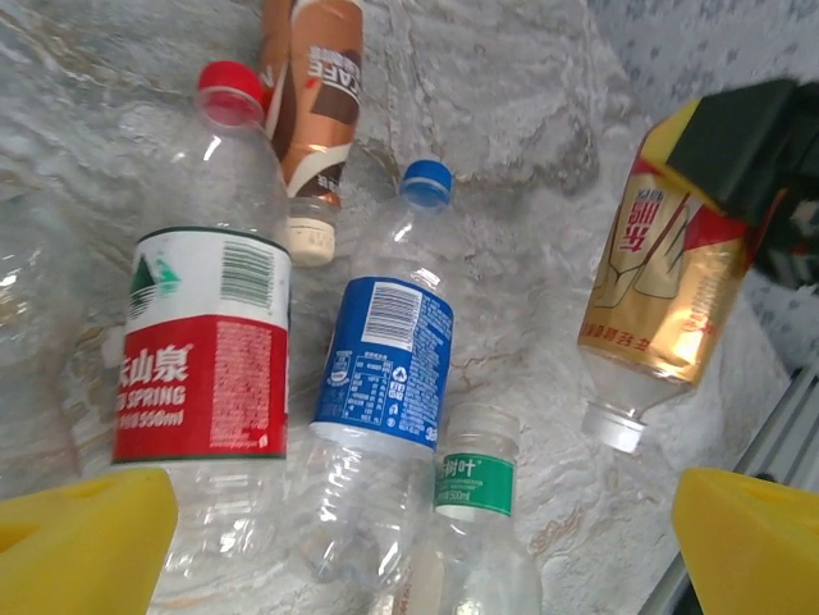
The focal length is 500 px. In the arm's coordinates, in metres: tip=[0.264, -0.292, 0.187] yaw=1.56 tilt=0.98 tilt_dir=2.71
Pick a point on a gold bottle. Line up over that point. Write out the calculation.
Gold bottle: at (659, 282)
Spot straight below the gripper: (256, 513)
Offset right in the picture ≈ 0.168 m
Offset up in the picture ≈ 0.109 m
Picture right, in the arm's axes = (cos(yaw), sin(yaw)) = (cos(1.56), sin(1.56)) = (0.011, 1.000)
Picture up, in the arm's axes = (-sin(yaw), cos(yaw)) = (-1.000, 0.011)
Move = offset right × picture right + offset up × picture up = 0.168 × (0.011, 1.000) + 0.109 × (-1.000, 0.011) = (-0.107, 0.169) m
Target = tip + move = (0.264, -0.292) + (-0.107, 0.169) = (0.157, -0.123) m
Length of the move = √((-0.107)² + 0.169²) = 0.200 m
Lined up before the move (within 0.02 m)? 0.200 ≥ 0.02, so no
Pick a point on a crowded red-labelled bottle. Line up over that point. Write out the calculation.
Crowded red-labelled bottle: at (205, 346)
Spot straight below the gripper: (256, 513)
Offset right in the picture ≈ -0.030 m
Offset up in the picture ≈ 0.057 m
Picture right, in the arm's axes = (cos(yaw), sin(yaw)) = (cos(1.56), sin(1.56)) = (0.011, 1.000)
Picture up, in the arm's axes = (-sin(yaw), cos(yaw)) = (-1.000, 0.011)
Move = offset right × picture right + offset up × picture up = -0.030 × (0.011, 1.000) + 0.057 × (-1.000, 0.011) = (-0.057, -0.029) m
Target = tip + move = (0.264, -0.292) + (-0.057, -0.029) = (0.207, -0.321) m
Length of the move = √((-0.057)² + (-0.029)²) = 0.064 m
Lined up before the move (within 0.02 m)? 0.064 ≥ 0.02, so no
